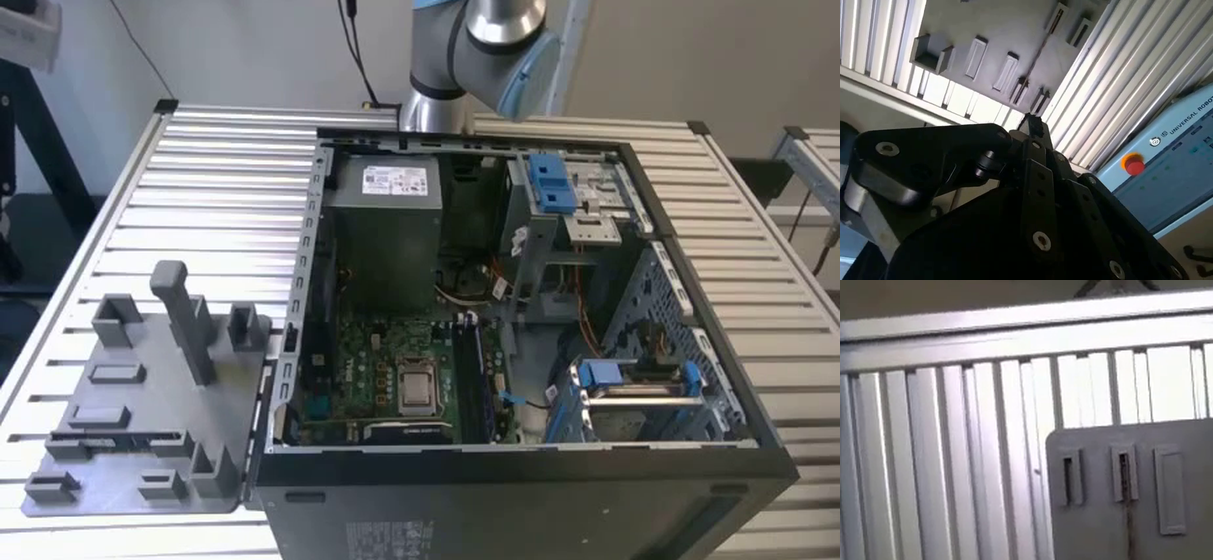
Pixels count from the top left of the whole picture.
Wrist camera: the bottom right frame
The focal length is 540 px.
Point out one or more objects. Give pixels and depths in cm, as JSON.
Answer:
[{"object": "ribbed aluminium table", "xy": [957, 544], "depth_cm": 38.0}]

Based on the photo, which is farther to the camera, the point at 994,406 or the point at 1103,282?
the point at 1103,282

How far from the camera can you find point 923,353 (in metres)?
0.390

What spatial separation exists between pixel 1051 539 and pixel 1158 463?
0.091 meters

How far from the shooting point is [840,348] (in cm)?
40.4

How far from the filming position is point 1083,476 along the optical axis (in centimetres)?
35.8

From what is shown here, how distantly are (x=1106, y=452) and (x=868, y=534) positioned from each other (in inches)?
6.95

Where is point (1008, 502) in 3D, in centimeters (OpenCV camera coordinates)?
(-1.2, 5.8, 37.5)

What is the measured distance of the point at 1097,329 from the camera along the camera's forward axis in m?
0.372

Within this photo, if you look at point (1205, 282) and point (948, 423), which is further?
point (1205, 282)

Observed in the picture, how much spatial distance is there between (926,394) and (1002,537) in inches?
4.40

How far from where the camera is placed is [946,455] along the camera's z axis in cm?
38.5

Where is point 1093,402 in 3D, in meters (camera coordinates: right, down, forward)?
(0.047, -0.012, 0.369)

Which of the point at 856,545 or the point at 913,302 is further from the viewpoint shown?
the point at 913,302

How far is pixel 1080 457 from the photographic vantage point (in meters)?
0.346

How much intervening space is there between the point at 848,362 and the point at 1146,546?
0.790ft

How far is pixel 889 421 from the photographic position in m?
0.392

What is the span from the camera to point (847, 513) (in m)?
0.390
